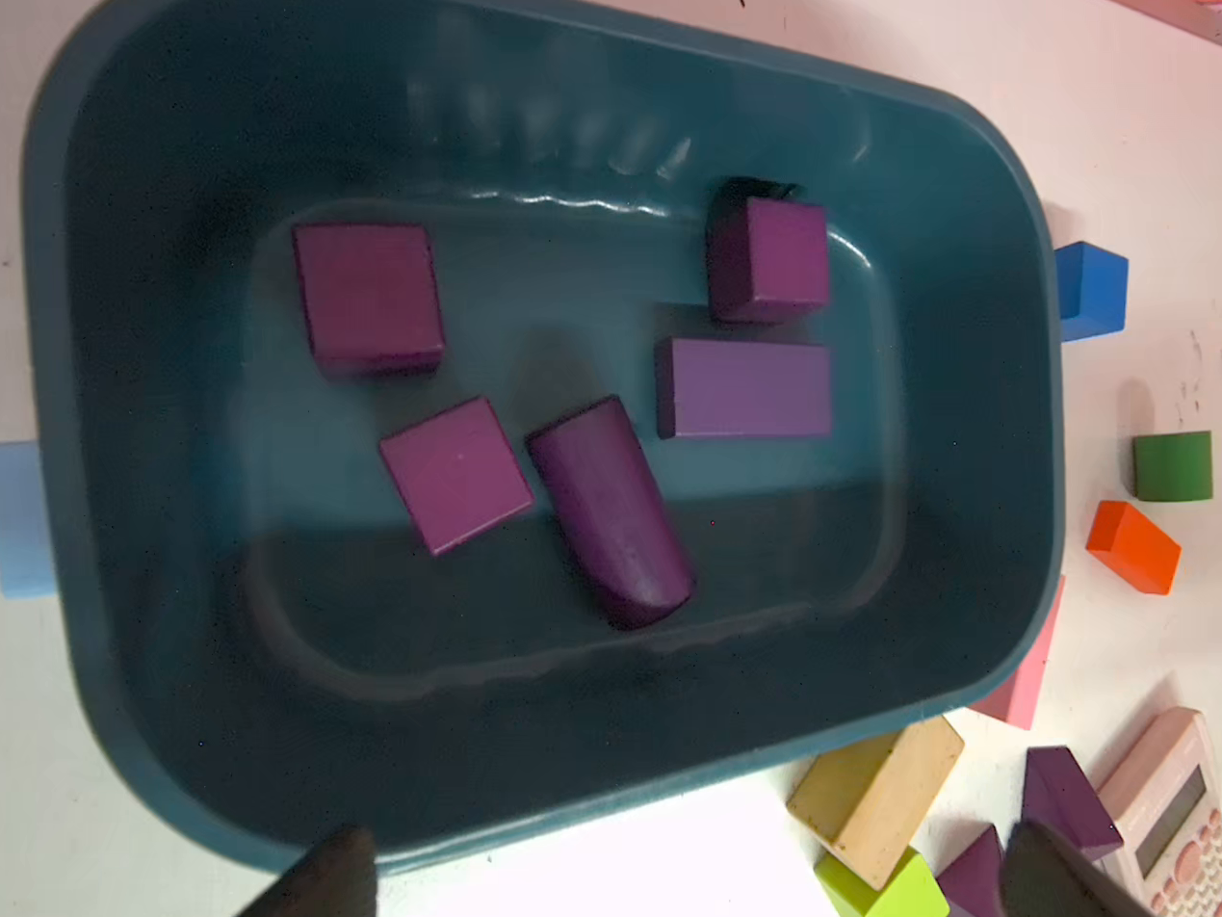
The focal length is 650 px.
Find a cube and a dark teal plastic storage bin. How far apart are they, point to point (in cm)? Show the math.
Cube: pixel (455, 472), depth ≈ 15.9 cm
Dark teal plastic storage bin: pixel (321, 677), depth ≈ 17.0 cm
Gap in the image plane ≈ 6.4 cm
Depth gap = 17.0 - 15.9 = 1.1 cm
Total distance = √(gap in the image plane² + depth gap²) = √(6.4² + 1.1²) = 6.5 cm
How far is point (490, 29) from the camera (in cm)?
13.3
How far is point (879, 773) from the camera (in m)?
0.222
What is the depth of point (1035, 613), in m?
0.199
